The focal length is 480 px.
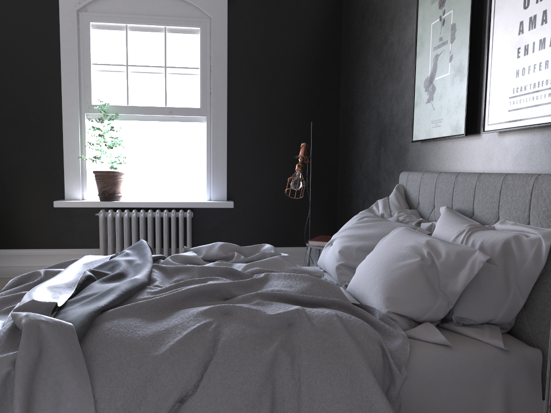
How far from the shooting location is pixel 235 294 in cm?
235

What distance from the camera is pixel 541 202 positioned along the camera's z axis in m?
2.04

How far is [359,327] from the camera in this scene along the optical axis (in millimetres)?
1981

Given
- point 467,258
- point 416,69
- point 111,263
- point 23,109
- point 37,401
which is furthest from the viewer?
point 23,109

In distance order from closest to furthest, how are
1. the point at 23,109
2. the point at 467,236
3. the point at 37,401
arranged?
the point at 37,401, the point at 467,236, the point at 23,109

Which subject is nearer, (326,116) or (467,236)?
(467,236)

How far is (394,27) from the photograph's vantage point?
414cm

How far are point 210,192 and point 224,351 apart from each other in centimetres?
401

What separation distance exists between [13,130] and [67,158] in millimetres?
705

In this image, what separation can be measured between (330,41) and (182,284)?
430 cm

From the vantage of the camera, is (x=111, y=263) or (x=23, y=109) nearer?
(x=111, y=263)

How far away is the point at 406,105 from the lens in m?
3.88

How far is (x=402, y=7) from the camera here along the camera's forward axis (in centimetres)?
396

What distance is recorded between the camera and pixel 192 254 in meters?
3.05

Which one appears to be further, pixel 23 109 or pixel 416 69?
pixel 23 109

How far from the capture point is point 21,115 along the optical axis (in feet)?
17.8

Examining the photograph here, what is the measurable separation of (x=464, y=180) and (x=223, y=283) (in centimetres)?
147

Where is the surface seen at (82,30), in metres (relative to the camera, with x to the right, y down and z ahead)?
(-2.16, -2.07, 5.32)

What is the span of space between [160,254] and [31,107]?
2222mm

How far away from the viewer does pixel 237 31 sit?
565 centimetres

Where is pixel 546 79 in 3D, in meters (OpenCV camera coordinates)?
(1.24, -0.62, 2.18)

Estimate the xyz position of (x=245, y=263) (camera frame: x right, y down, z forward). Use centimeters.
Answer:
(-19, 30, 300)

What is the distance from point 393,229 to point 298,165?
175cm
